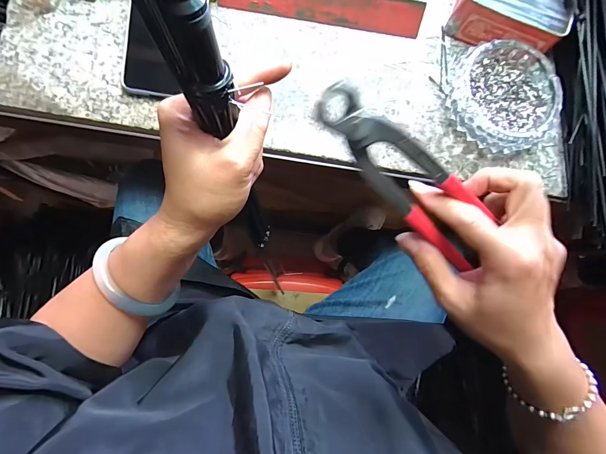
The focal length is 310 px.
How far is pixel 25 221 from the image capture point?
3.229 ft

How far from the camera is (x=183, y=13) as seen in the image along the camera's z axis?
124 millimetres

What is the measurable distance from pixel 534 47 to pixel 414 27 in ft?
0.44

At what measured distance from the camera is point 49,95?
0.32 metres

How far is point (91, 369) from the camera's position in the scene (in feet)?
0.78

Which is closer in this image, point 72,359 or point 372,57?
point 72,359

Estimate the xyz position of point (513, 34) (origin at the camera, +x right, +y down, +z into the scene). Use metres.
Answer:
(0.237, -0.217, 0.353)

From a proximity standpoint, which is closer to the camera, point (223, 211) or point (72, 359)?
point (223, 211)

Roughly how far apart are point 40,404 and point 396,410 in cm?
26.5

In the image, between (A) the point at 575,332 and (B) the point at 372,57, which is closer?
(B) the point at 372,57

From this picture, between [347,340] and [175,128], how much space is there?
1.063ft

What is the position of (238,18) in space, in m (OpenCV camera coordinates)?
(-0.072, -0.235, 0.353)

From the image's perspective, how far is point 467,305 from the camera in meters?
0.21

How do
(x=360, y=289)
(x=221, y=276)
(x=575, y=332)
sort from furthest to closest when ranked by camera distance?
(x=575, y=332), (x=360, y=289), (x=221, y=276)

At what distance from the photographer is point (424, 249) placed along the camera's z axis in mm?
222

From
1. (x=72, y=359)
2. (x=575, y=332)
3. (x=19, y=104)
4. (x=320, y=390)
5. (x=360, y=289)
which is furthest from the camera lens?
(x=575, y=332)

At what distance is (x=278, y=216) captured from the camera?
1020 mm

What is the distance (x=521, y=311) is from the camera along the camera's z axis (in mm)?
199

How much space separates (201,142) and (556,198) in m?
0.40

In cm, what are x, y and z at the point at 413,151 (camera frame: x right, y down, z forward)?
(6.5, -4.4, 18.4)

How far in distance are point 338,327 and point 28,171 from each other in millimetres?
698

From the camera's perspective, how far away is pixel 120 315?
23.2 centimetres

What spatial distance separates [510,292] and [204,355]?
232 mm
